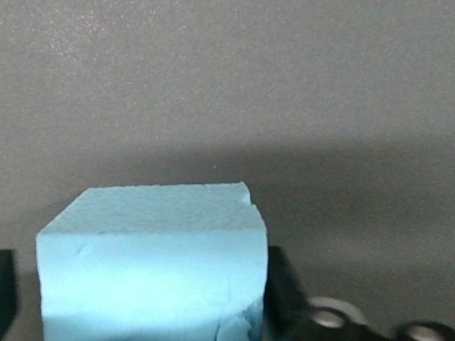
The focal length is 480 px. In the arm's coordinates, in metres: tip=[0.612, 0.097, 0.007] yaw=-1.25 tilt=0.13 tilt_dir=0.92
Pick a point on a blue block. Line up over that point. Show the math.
Blue block: pixel (154, 290)
Where the gripper would land: (138, 284)
Gap right in the image ≈ 0.012 m
Gap up in the image ≈ 0.016 m
Image right, in the arm's axes = (cos(yaw), sin(yaw)) = (cos(-1.25), sin(-1.25)) = (0.315, -0.949)
Image up, in the arm's axes = (-sin(yaw), cos(yaw)) = (0.949, 0.315)
Move = gap right · image right + gap up · image up = 0.012 · (0.315, -0.949) + 0.016 · (0.949, 0.315) = (0.019, -0.006) m
Target = tip + move = (0.612, 0.097) + (0.019, -0.006) = (0.631, 0.091) m
Distance to move = √(0.019² + (-0.006)²) = 0.01992 m
Lined up already (within 0.02 m)? 0.01992 < 0.02, so yes
